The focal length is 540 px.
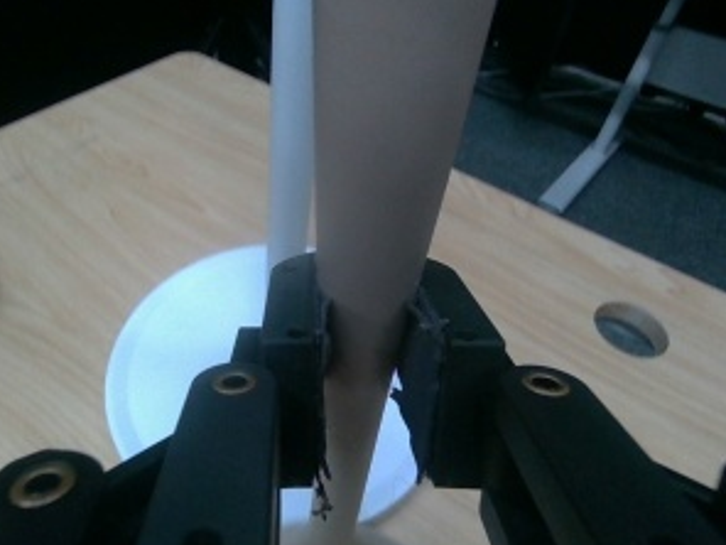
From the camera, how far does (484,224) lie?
460 mm

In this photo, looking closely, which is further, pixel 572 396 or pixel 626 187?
pixel 626 187

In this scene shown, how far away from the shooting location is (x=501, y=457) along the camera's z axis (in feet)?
0.250

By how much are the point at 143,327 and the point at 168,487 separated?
0.998 ft

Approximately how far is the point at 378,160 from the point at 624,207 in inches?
65.44

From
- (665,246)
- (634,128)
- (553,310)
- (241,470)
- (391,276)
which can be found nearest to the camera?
(241,470)

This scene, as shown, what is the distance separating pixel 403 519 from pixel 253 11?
1482 millimetres

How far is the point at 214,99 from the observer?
556 mm

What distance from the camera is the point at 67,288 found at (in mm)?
358

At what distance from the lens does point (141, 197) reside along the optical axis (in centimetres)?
43.4

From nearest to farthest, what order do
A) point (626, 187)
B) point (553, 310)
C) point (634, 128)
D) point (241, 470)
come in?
point (241, 470)
point (553, 310)
point (626, 187)
point (634, 128)

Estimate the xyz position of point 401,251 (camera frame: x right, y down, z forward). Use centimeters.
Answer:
(0.5, -0.3, 7.9)

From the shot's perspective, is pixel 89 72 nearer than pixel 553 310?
No

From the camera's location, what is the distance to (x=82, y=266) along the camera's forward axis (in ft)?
1.227

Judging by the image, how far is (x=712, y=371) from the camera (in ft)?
1.253

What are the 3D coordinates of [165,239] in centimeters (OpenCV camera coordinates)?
(-15.5, -2.6, 40.4)

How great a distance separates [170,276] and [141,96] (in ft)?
0.877

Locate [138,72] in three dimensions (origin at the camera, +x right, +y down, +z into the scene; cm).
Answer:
(-25.3, -22.6, 57.6)

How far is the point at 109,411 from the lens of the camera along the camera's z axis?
0.288 metres

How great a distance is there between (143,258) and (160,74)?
0.961 feet

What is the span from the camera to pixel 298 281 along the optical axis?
0.298 ft
